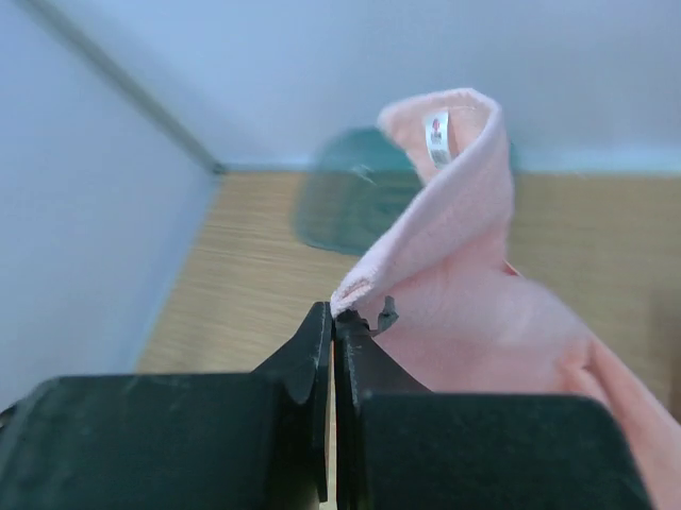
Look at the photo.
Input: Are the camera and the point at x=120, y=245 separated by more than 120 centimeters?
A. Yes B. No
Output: B.
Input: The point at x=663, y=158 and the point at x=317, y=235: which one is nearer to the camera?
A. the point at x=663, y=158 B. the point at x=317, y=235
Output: A.
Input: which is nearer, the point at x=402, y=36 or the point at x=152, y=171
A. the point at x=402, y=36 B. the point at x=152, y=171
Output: A.
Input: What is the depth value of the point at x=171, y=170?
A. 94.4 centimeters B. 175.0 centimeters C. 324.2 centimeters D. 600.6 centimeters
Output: A.
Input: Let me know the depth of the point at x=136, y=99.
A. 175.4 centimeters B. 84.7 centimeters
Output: B.
